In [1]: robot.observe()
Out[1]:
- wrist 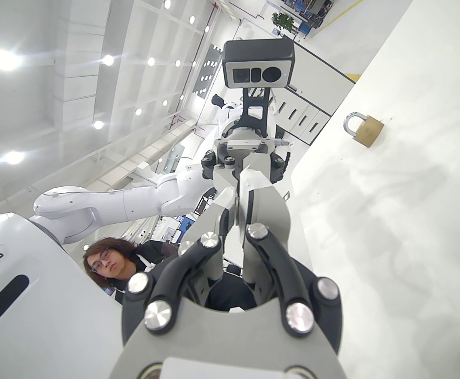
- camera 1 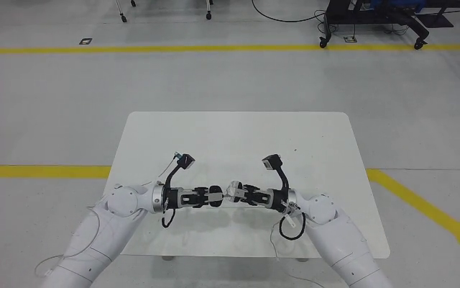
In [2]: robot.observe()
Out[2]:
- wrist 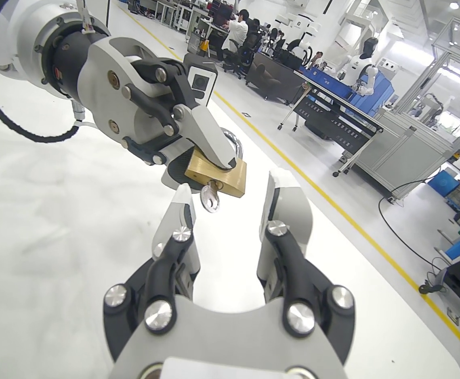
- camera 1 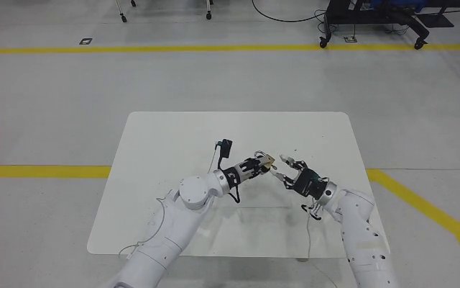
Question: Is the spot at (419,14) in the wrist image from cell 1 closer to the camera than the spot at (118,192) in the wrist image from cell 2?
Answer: No.

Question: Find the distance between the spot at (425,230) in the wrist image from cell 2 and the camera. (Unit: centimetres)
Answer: 239 centimeters.

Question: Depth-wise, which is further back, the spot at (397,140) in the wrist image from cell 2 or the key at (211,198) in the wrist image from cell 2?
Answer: The spot at (397,140) in the wrist image from cell 2.

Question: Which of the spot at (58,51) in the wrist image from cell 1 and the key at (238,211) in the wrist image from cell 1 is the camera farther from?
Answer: The spot at (58,51) in the wrist image from cell 1.

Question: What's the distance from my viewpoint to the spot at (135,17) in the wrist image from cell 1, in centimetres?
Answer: 330 centimeters.

